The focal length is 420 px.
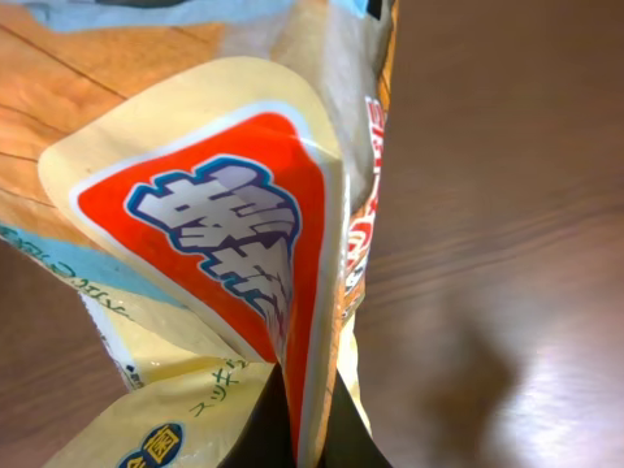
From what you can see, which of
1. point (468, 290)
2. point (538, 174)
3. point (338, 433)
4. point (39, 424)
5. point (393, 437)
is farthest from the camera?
point (538, 174)

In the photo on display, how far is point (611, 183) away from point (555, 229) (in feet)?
0.249

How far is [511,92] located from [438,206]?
12.5 centimetres

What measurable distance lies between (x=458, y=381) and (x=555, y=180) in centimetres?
19.3

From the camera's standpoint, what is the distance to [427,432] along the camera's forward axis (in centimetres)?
32.0

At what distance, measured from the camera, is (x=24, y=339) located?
0.266 metres

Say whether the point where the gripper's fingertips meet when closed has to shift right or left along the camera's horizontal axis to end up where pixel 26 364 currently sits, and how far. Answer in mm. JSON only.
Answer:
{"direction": "left", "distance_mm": 180}

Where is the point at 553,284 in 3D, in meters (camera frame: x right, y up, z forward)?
(0.204, -0.042, 0.355)

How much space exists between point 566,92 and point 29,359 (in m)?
0.471

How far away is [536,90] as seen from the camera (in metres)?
0.369

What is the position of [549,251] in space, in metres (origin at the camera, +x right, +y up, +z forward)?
(0.201, -0.015, 0.357)

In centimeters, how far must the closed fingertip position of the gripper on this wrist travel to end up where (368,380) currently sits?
23.4

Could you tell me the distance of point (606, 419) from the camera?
1.168 ft

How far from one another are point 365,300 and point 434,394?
0.298 feet

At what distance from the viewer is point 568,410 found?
0.349 m

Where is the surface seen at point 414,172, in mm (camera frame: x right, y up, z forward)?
(81, 49, 336)

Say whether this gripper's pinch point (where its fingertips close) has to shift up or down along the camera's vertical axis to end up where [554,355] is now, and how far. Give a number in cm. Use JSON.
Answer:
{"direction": "down", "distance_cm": 6.7}

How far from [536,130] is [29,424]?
440 mm

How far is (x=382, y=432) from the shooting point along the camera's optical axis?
0.312 metres

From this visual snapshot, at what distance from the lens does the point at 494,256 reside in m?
0.345

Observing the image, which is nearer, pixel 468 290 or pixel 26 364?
pixel 26 364

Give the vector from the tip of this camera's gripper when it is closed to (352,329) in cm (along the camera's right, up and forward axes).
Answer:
(3.1, -3.6, 21.3)

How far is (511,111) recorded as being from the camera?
14.24 inches

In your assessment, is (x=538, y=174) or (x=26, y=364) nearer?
(x=26, y=364)

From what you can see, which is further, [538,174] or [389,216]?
[538,174]

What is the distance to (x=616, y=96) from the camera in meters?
0.389

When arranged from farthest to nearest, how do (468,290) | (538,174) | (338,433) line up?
(538,174)
(468,290)
(338,433)
